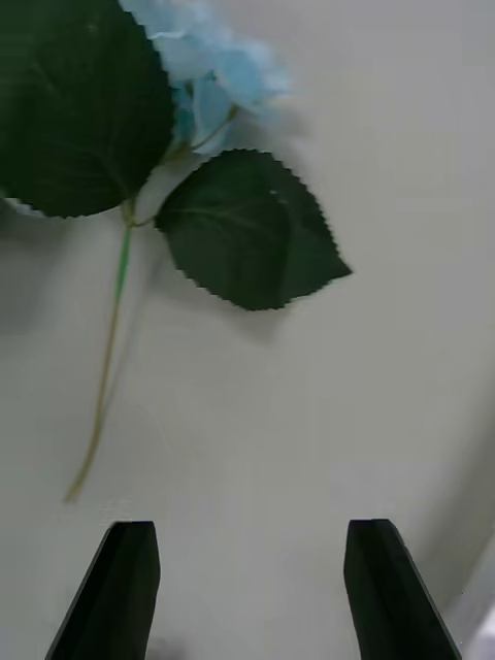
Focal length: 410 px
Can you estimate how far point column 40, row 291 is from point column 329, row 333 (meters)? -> 0.196
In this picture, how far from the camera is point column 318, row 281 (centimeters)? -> 23.5
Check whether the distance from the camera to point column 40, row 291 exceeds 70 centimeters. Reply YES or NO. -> NO.
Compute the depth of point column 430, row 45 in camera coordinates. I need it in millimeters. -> 211
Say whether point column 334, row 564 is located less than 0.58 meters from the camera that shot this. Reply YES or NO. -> YES.
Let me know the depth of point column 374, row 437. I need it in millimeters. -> 237
